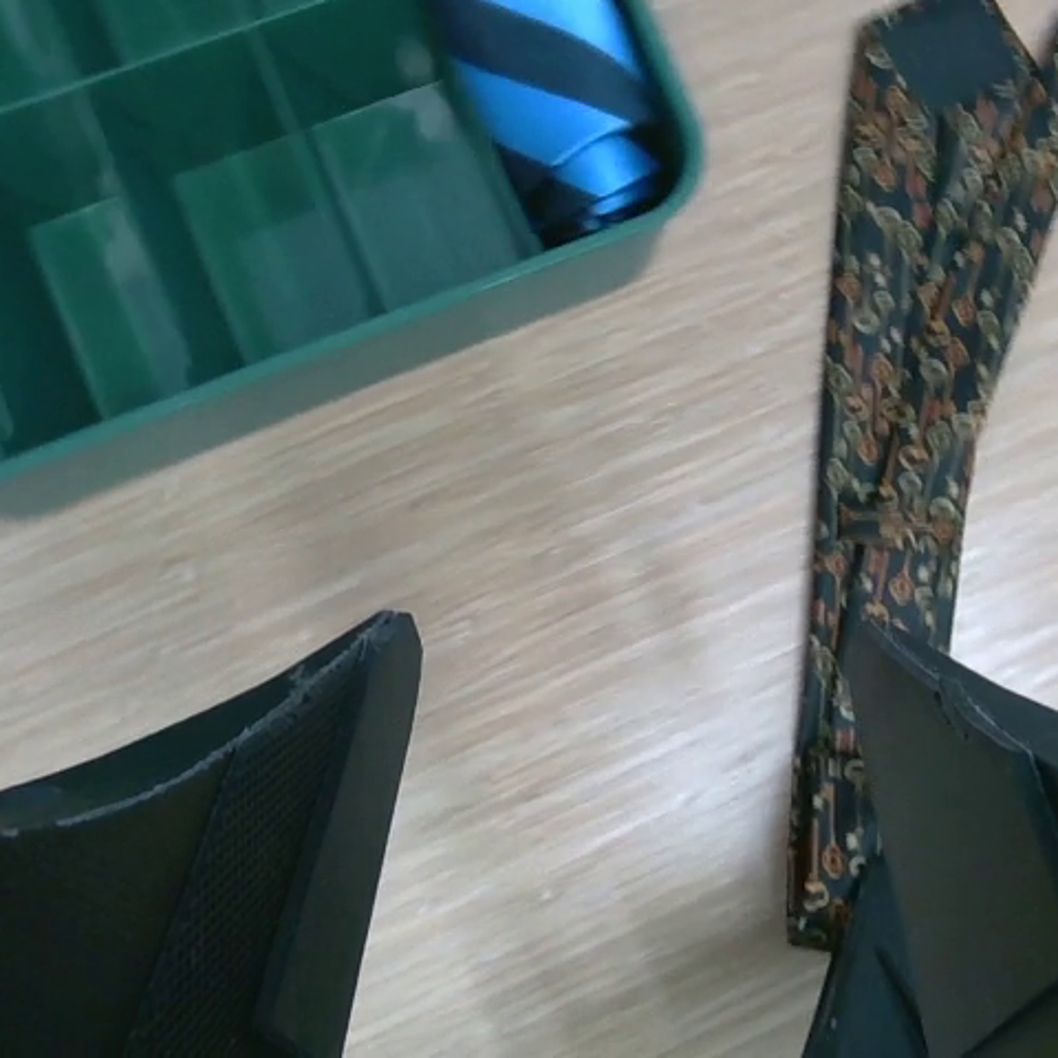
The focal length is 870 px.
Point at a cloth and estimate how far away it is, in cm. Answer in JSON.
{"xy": [549, 71], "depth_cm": 26.9}
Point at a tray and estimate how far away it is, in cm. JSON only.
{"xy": [206, 197], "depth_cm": 34.4}
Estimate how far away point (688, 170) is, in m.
0.28
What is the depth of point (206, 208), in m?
0.34
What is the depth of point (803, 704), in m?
0.35
